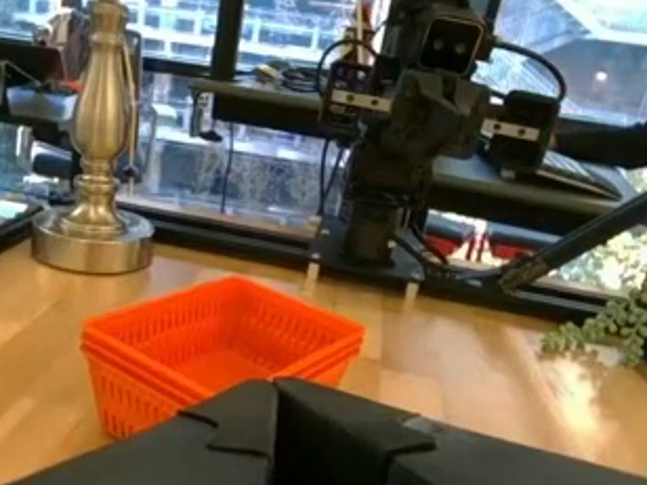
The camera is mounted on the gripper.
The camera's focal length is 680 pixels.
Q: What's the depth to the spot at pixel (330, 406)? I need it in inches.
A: 3 inches
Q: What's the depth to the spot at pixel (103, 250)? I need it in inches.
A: 25 inches
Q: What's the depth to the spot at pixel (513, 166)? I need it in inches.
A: 25 inches
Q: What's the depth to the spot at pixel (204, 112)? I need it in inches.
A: 49 inches
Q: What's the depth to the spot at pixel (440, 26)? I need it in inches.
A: 24 inches
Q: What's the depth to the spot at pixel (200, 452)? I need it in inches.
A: 2 inches
